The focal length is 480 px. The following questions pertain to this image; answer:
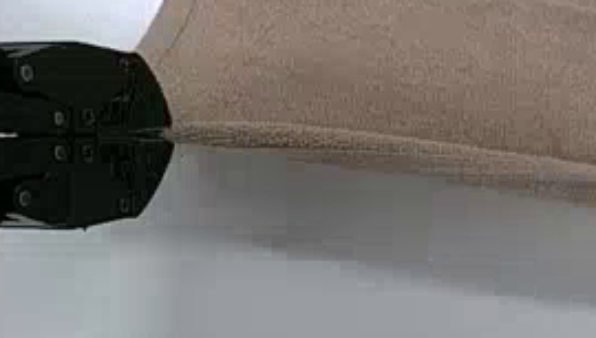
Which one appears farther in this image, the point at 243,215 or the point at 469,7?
the point at 469,7

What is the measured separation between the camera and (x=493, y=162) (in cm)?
22.3

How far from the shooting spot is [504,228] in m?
0.22

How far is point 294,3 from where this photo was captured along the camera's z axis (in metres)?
0.26

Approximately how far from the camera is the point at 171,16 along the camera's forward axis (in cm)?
25.6

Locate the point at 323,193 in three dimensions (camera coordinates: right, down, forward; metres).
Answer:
(0.012, 0.011, 0.225)

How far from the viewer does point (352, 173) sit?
0.23 metres

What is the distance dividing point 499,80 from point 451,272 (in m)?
0.11

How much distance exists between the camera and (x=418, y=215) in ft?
0.73

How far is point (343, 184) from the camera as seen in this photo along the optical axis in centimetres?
22.7

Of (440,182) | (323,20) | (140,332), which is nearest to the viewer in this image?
(140,332)

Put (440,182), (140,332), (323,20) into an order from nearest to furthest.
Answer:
(140,332) → (440,182) → (323,20)

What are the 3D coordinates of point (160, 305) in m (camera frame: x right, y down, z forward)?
(-0.057, 0.056, 0.206)

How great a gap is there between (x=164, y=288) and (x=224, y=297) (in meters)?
0.03

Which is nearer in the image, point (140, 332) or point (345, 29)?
point (140, 332)

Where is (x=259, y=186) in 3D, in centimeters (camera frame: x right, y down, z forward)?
(-1.7, 0.8, 22.5)

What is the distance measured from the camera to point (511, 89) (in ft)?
0.80

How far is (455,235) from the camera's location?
0.22 meters

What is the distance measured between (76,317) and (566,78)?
263mm

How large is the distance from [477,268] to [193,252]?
0.417 ft

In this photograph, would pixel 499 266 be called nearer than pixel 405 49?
Yes

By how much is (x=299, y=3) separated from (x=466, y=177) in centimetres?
13.1

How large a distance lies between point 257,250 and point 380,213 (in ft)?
0.19
